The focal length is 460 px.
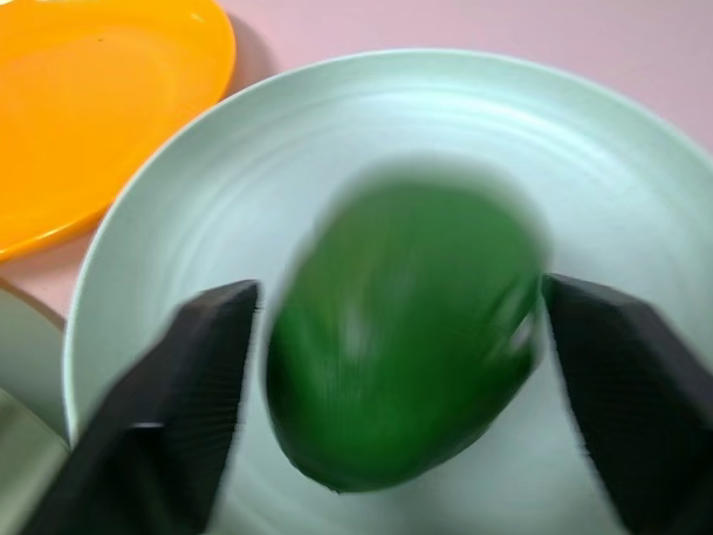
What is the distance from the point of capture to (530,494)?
10.6cm

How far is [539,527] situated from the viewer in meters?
0.10

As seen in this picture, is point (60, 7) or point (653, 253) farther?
point (60, 7)

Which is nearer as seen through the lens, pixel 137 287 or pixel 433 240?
pixel 433 240

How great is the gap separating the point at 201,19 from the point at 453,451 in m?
0.23

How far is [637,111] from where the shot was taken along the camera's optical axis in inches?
6.34

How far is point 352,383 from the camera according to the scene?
0.258 feet

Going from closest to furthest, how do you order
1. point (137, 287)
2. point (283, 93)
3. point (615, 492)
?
point (615, 492) < point (137, 287) < point (283, 93)

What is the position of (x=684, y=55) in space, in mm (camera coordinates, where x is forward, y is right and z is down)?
(193, 138, -89)

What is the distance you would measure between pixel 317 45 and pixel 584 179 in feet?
0.45

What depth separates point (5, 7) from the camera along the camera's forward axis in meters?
0.25

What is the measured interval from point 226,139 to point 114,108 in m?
0.08

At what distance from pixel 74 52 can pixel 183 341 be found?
0.24 m

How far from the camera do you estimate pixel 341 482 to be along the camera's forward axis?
8.0cm

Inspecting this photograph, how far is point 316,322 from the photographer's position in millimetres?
86

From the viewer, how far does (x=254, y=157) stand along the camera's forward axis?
173mm

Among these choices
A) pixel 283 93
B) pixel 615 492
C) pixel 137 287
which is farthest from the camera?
pixel 283 93

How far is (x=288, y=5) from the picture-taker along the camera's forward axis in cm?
24.0

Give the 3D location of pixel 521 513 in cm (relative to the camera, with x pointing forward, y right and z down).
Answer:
(10.5, 3.8, 5.6)

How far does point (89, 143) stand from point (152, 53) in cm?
6.3

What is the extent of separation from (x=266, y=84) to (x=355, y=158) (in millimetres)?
44

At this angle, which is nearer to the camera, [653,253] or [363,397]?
[363,397]

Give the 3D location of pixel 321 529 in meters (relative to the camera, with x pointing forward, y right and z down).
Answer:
(0.107, -0.008, 0.061)
